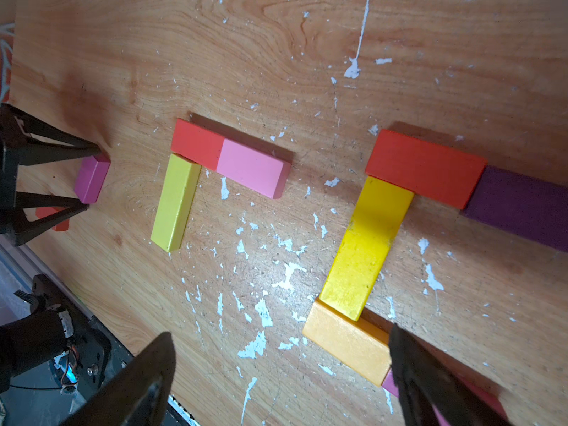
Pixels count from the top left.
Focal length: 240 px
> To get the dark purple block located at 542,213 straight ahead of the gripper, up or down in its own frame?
Up.
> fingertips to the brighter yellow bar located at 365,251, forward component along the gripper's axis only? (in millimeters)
69 millimeters.
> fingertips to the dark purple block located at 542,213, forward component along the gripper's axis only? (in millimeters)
47 millimeters.
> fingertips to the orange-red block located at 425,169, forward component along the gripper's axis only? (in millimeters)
76 millimeters.
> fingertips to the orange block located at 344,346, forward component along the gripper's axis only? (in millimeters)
48 millimeters.
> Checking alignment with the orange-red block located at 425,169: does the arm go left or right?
Right.
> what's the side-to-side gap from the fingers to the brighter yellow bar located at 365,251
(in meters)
Right: 0.055 meters.
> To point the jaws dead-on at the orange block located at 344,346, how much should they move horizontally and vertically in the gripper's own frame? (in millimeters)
Right: 43 millimeters, down: 69 millimeters.
